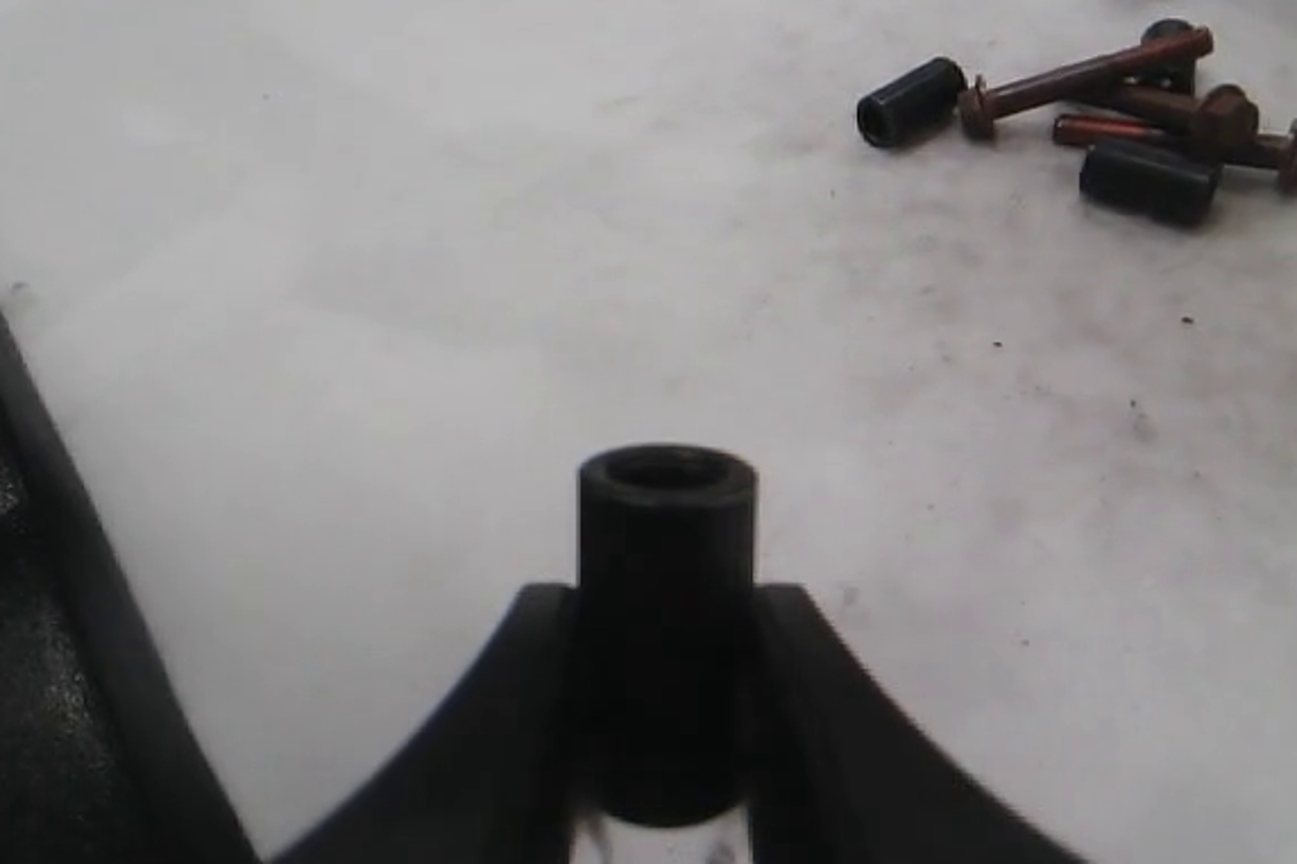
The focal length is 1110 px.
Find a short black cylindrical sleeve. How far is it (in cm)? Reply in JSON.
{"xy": [667, 520], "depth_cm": 10.7}
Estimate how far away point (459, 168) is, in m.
0.384
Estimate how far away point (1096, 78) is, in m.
0.344
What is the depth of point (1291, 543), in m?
0.240
